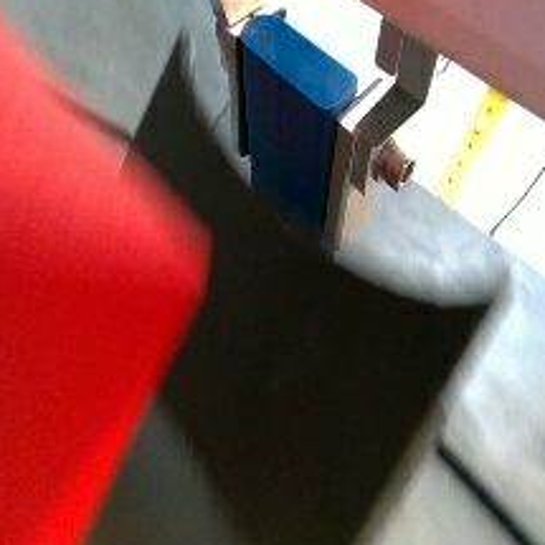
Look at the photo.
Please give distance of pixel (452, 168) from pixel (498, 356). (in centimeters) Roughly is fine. 23 centimeters
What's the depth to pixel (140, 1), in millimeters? 399 millimeters
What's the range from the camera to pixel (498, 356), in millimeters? 324 millimeters
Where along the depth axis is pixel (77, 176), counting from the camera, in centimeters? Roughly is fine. 4 centimeters
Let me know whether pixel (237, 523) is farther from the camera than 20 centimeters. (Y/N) N
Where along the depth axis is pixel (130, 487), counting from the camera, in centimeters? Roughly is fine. 9 centimeters
